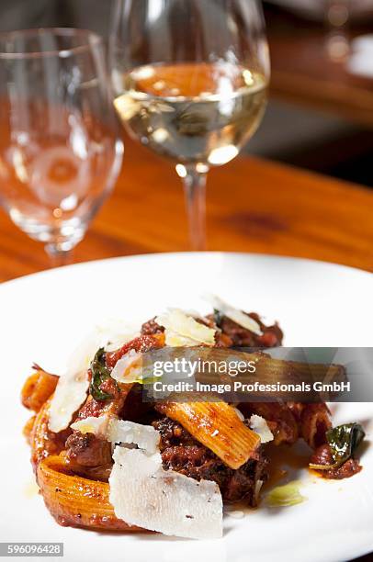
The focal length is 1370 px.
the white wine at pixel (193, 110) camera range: 0.715 meters.
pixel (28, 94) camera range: 0.713 meters.
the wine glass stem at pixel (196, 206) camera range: 0.761 meters.
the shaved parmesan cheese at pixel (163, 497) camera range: 0.527 meters.
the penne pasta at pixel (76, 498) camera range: 0.534 meters.
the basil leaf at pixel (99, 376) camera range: 0.565 meters.
